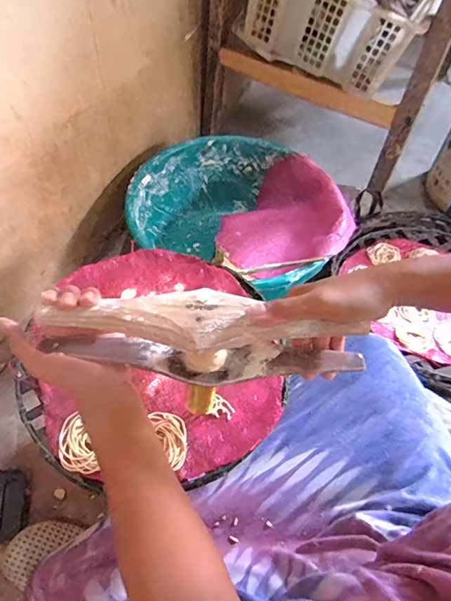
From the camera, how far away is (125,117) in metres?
0.921

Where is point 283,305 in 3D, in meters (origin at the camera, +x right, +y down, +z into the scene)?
(0.049, 0.006, 0.361)

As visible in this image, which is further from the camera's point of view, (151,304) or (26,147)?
(26,147)

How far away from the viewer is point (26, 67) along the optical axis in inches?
25.59

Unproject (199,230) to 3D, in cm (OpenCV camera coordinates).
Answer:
(-6.8, -17.1, 109.3)

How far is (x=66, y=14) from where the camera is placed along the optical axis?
692mm

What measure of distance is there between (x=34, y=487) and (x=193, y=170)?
0.776 metres

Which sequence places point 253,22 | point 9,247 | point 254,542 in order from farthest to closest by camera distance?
point 253,22
point 9,247
point 254,542

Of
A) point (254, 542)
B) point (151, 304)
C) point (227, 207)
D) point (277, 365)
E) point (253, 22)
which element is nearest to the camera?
point (151, 304)

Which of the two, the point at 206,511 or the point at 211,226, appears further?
the point at 211,226

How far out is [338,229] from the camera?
0.865 meters

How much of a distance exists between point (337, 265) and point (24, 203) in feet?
2.133

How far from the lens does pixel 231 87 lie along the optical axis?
1.364m

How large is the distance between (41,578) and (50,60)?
0.754m

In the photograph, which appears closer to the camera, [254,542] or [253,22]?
[254,542]

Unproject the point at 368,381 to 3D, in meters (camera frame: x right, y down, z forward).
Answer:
(0.215, 0.126, 0.642)

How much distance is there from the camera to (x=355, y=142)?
137.5 centimetres

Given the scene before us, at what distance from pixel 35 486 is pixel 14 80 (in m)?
0.640

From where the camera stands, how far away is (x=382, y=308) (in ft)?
1.211

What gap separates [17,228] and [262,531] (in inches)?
24.59

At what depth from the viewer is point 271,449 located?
600mm

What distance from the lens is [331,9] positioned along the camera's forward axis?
875mm

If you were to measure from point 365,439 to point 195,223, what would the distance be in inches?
27.62
